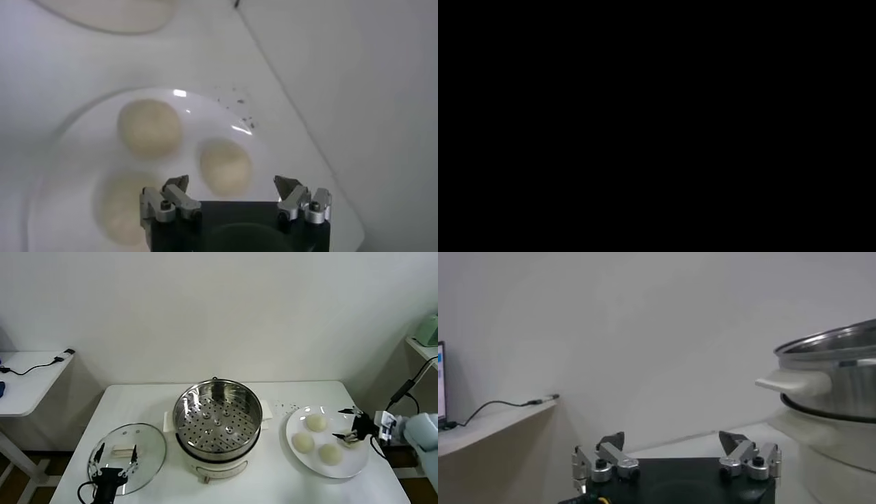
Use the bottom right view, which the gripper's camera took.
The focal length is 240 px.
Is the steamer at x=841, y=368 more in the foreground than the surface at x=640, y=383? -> yes
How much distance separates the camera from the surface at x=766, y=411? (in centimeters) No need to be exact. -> 65 cm
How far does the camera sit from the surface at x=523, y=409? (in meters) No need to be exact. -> 0.59 m
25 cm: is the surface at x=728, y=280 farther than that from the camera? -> yes
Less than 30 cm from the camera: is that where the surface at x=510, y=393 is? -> no
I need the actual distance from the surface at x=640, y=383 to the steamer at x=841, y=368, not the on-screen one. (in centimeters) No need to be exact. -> 50 cm
